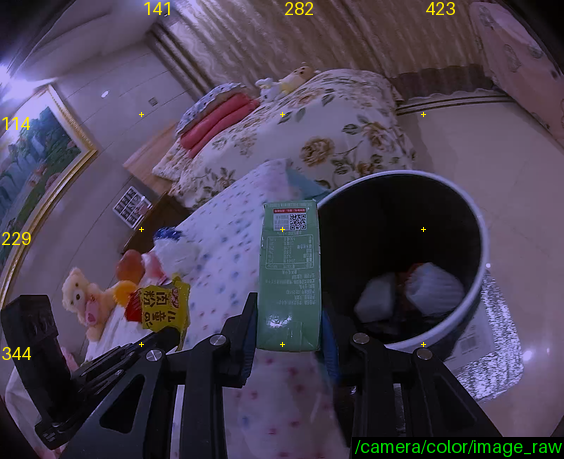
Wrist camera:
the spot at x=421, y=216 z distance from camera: 22 cm
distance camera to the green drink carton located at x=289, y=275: 11 cm
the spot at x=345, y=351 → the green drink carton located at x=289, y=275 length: 5 cm
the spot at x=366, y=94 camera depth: 66 cm
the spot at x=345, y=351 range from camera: 7 cm
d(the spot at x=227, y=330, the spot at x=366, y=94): 90 cm
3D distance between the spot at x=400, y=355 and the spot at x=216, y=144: 127 cm
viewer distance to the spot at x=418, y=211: 22 cm
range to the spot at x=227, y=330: 9 cm
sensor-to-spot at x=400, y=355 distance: 7 cm
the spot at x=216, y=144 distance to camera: 110 cm
